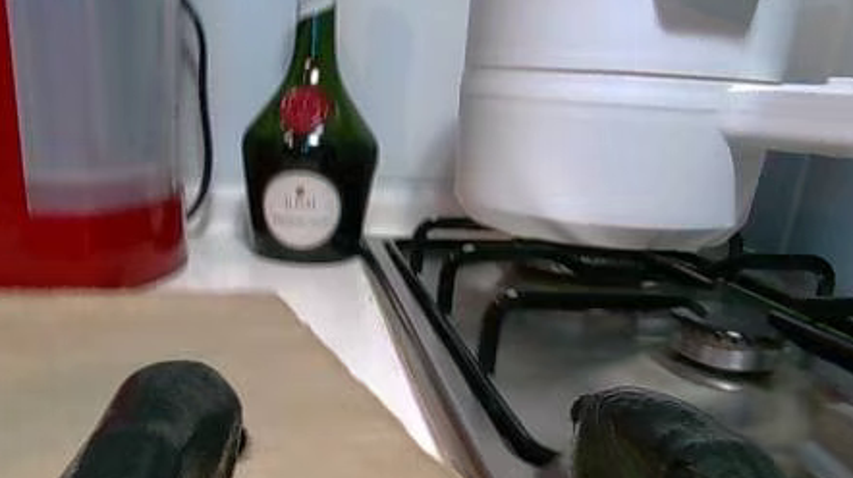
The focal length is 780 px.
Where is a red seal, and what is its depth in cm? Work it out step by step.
Position in the image: (305, 106)
Opposite edges: (280, 110), (330, 110)
Size in pixels = 330 - 280 = 50 px
True size ≈ 3.6 cm
Distance = focal length · true size / size in pixels = 780 · 3.6 / 50 = 56.2 cm
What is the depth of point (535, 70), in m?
0.441
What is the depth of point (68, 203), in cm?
45.4
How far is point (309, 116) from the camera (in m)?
0.553
